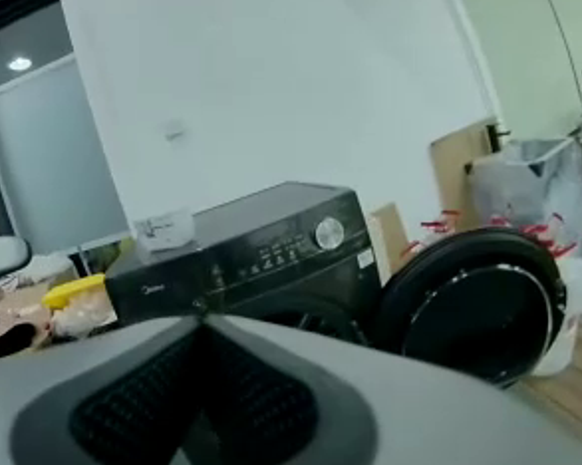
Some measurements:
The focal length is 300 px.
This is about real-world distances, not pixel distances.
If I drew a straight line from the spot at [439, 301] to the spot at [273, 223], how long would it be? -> ~38.1 centimetres
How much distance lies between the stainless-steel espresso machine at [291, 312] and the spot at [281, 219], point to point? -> stainless-steel espresso machine not found
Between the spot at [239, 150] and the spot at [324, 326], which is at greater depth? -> the spot at [239, 150]
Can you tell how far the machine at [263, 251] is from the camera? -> ~62.6 centimetres
